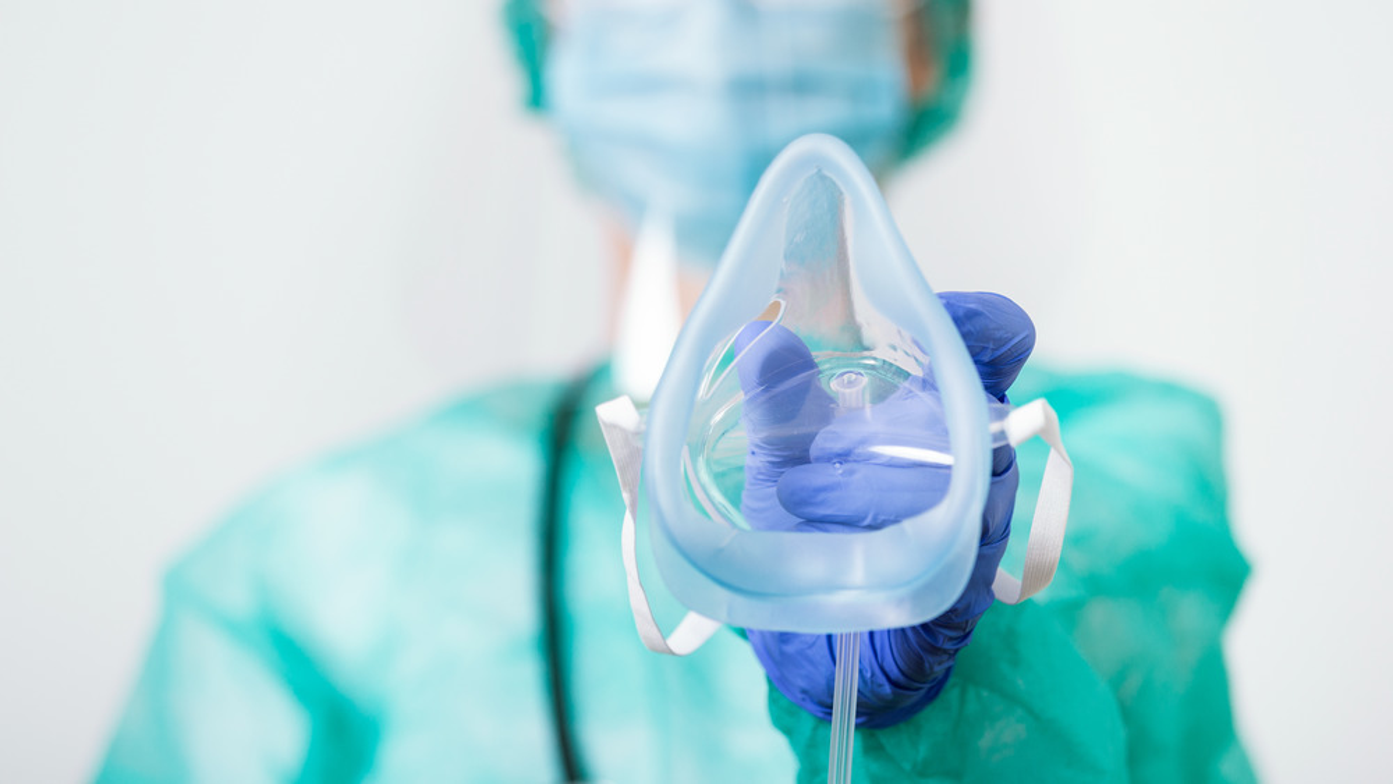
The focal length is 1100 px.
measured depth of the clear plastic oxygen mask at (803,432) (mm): 292
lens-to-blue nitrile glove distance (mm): 281
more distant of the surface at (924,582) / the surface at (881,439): surface at (881,439)
